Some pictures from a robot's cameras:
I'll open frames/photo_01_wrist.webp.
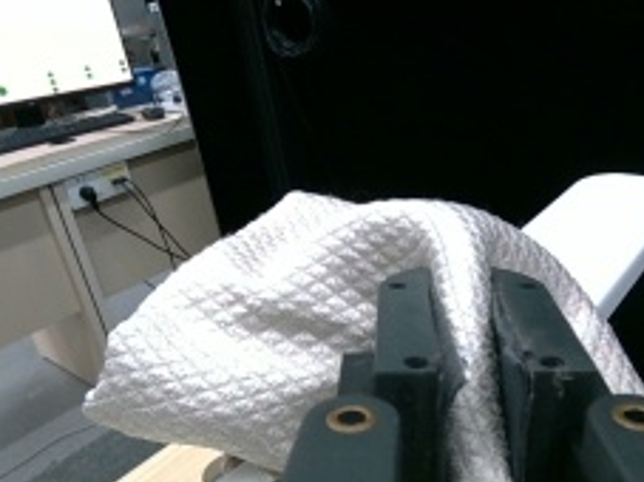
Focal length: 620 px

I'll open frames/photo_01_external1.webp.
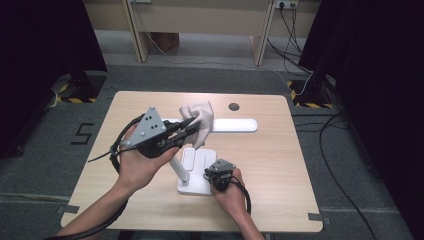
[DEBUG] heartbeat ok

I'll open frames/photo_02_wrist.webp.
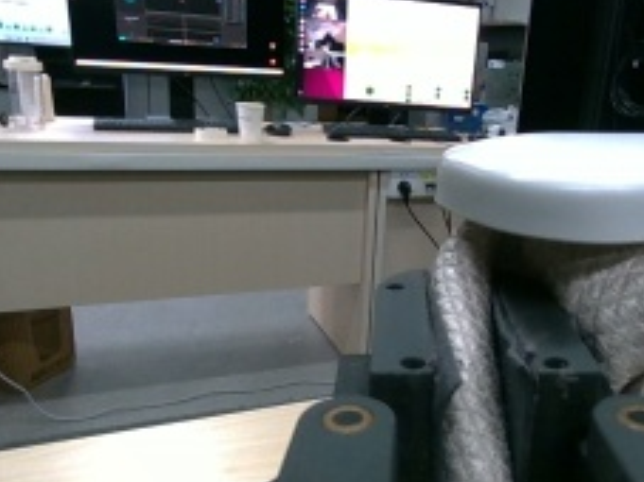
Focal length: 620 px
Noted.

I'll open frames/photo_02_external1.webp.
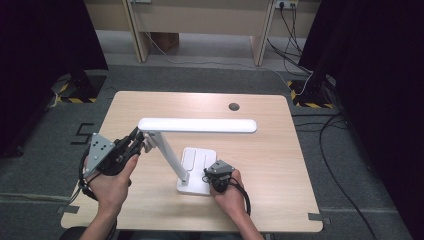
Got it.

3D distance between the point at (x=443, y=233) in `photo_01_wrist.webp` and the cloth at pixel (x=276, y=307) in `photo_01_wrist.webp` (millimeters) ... 40
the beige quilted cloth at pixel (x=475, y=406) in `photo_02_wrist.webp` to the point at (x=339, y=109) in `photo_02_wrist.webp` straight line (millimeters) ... 2175
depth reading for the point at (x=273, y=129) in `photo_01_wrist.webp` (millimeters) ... 1578
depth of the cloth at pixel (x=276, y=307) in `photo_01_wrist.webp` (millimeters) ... 130
